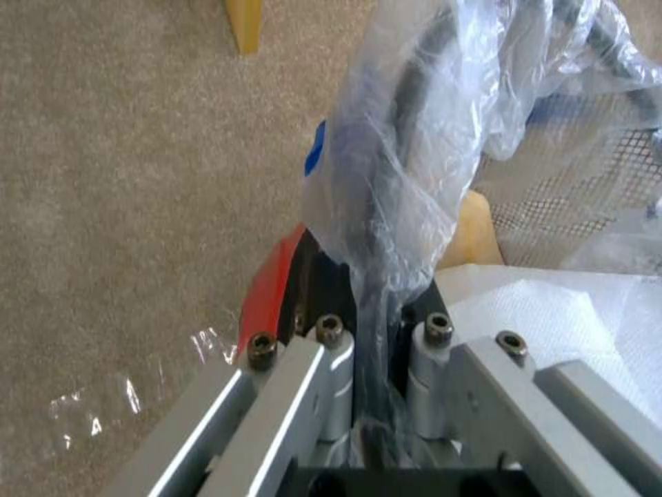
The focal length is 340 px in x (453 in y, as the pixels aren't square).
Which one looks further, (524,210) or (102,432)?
(102,432)

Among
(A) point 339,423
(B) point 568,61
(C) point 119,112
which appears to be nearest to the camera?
(A) point 339,423

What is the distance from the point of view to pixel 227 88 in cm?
48.1

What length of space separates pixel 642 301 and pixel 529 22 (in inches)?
5.65

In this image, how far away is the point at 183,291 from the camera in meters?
0.426

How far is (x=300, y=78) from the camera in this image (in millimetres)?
516

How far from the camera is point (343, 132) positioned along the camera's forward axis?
0.107 metres

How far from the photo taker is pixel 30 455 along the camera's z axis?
36.0 cm

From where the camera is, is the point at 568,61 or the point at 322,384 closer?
the point at 322,384

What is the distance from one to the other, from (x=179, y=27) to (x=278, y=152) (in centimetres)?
18.9

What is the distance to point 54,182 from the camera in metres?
0.402

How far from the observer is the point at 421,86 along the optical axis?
0.312 ft

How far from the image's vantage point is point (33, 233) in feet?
1.273

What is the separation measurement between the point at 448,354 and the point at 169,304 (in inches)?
15.96

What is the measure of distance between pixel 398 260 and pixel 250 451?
5.6 cm

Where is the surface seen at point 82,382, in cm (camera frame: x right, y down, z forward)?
(-28.3, 11.4, 38.2)

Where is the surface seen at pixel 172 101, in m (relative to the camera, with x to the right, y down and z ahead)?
(-0.215, -0.150, 0.455)

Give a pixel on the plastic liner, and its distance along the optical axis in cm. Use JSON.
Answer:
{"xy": [400, 159], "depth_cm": 9.4}
